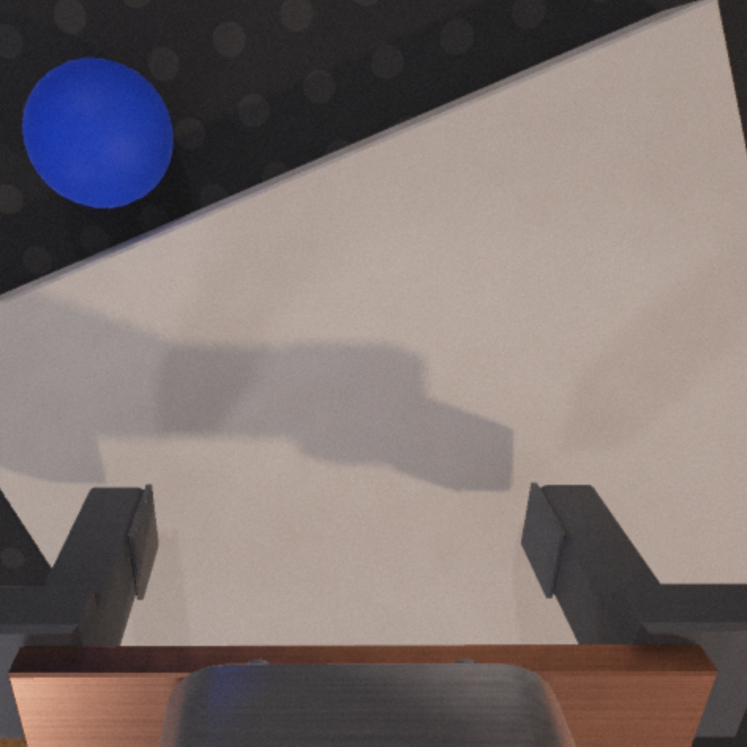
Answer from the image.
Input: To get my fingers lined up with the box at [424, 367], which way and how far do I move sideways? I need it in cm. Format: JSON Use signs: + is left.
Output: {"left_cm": -2.1}
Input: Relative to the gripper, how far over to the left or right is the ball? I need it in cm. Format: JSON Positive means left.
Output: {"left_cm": 5.3}
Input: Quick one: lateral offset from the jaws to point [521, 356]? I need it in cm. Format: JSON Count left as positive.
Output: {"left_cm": -4.6}
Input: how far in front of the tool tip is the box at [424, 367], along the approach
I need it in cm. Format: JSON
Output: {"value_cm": 1.7}
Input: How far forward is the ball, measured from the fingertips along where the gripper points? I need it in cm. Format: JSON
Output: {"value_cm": 1.3}
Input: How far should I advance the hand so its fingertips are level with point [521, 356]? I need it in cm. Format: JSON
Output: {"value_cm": 1.7}
